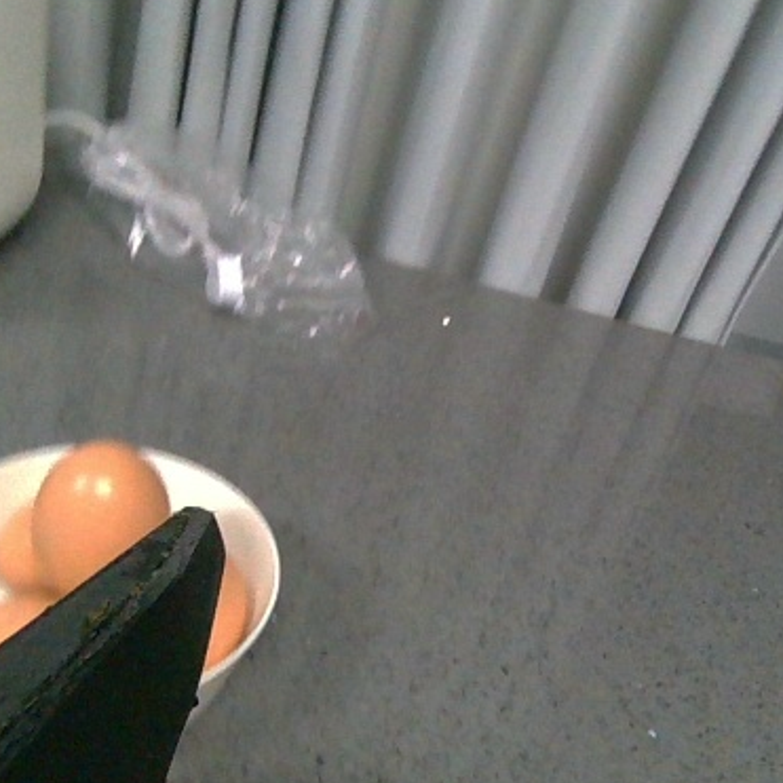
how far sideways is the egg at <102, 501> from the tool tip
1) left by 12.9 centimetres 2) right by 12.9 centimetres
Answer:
1) left by 12.9 centimetres
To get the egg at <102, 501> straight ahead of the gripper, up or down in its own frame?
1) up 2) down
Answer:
2) down
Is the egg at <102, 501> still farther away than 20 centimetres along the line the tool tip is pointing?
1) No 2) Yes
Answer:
1) No
